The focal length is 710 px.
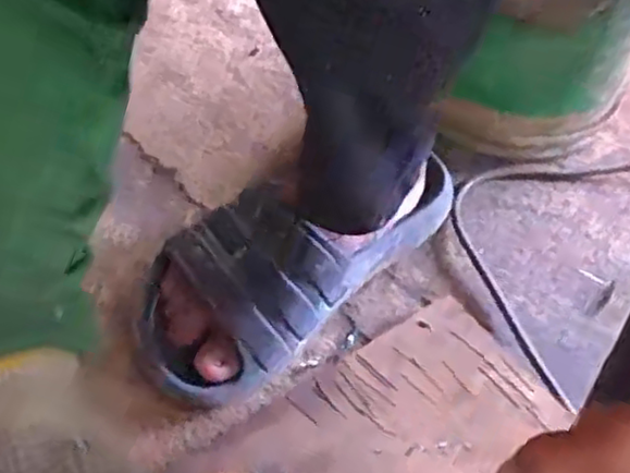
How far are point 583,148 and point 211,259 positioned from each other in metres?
0.36

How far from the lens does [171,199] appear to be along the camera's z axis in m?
0.56

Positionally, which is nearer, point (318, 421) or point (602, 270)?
point (318, 421)

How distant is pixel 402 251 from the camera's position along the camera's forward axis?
533 millimetres

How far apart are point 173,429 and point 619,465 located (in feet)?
0.90

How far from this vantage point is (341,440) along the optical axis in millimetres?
434

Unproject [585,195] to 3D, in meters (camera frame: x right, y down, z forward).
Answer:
(0.220, -0.031, 0.619)

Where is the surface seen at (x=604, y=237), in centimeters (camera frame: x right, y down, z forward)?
(22.4, 0.3, 58.9)

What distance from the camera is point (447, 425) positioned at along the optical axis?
449mm

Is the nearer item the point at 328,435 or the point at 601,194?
the point at 328,435

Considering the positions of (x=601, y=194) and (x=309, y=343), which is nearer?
(x=309, y=343)

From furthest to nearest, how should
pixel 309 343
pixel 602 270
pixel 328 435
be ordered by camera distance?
pixel 602 270
pixel 309 343
pixel 328 435

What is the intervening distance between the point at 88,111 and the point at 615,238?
0.43 m

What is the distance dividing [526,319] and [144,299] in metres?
0.27

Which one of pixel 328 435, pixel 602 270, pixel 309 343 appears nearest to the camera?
pixel 328 435

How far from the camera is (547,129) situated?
2.077ft

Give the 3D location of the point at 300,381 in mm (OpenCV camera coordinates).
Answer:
(-11, 100, 483)

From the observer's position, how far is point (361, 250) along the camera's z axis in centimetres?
49.6

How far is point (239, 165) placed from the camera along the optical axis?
0.61 m

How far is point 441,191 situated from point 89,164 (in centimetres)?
30.2

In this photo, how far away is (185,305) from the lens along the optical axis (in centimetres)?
46.3

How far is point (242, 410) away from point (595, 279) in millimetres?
290

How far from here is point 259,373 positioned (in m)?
0.45
